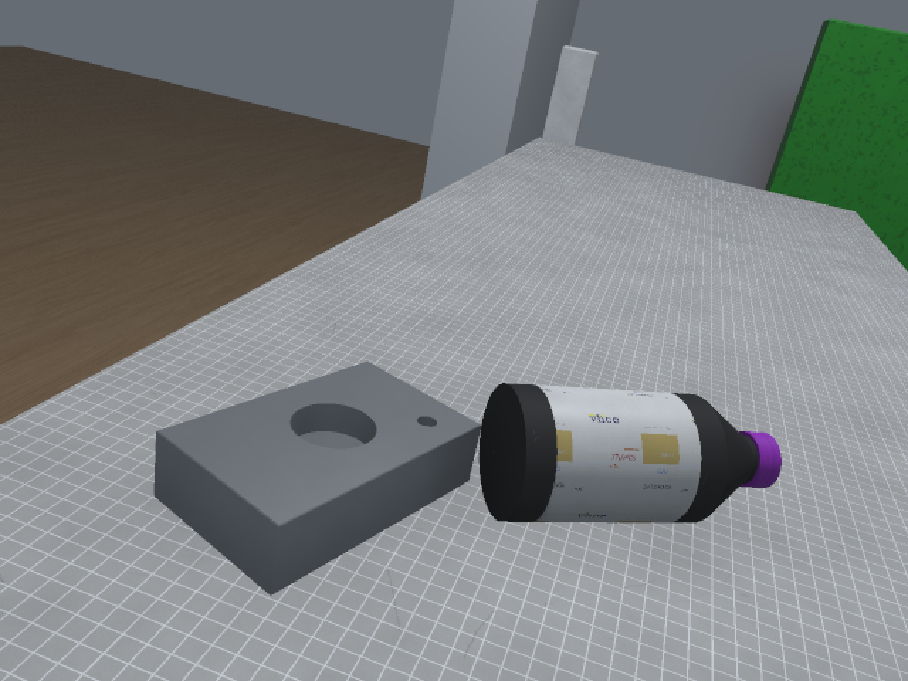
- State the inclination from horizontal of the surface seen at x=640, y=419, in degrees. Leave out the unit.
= 26
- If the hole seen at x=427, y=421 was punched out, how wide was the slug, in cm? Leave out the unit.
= 1.0
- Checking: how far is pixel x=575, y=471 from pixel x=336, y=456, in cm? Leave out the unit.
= 10.9
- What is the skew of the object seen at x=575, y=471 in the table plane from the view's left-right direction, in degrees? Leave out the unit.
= 13
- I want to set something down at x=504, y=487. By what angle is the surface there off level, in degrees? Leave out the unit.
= 90
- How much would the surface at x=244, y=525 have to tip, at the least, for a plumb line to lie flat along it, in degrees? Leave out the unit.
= 0
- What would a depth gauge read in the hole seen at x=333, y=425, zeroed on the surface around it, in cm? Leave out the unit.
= 1.6
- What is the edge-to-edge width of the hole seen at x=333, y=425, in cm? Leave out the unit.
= 4.1
